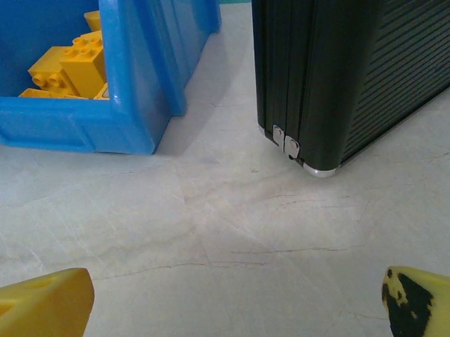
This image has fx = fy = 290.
The lateral correction needed for the yellow lego at (49, 76) is to the left.
Aligning the claw with the black briefcase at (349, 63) in the tool frame takes 44 millimeters right and 61 millimeters up.
In the tool frame, the up-or-down offset from the tool line to the yellow lego at (49, 76) is 38 millimeters up.
The axial distance from the jaws to the black briefcase is 53 millimeters.
